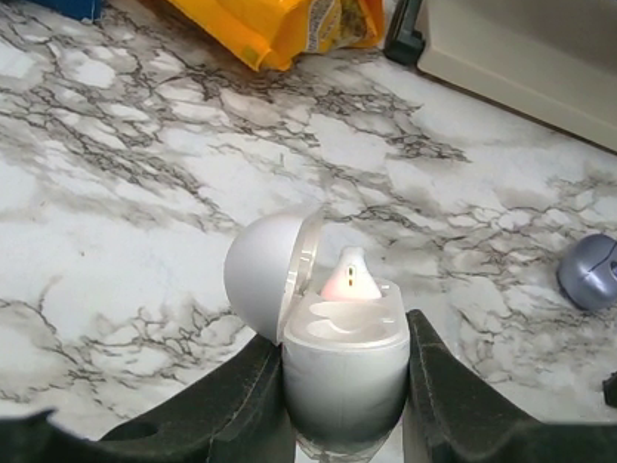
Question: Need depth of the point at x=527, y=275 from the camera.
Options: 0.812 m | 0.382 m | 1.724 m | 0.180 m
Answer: 0.382 m

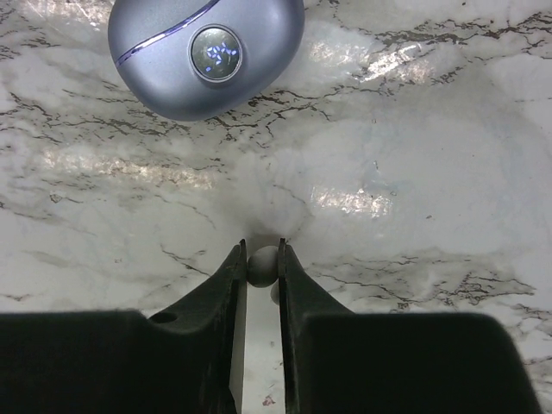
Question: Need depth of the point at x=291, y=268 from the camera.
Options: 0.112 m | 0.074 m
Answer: 0.112 m

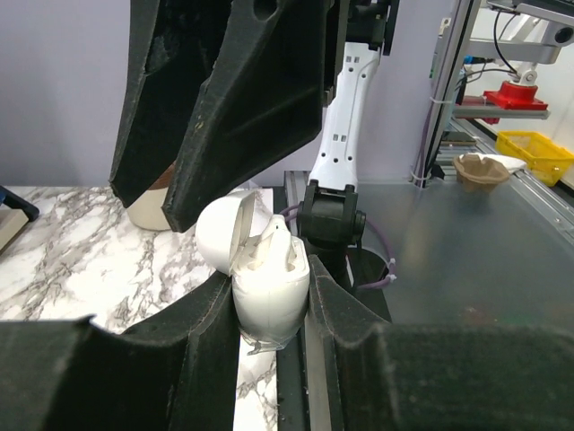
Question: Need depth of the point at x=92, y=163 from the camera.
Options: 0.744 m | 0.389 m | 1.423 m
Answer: 0.744 m

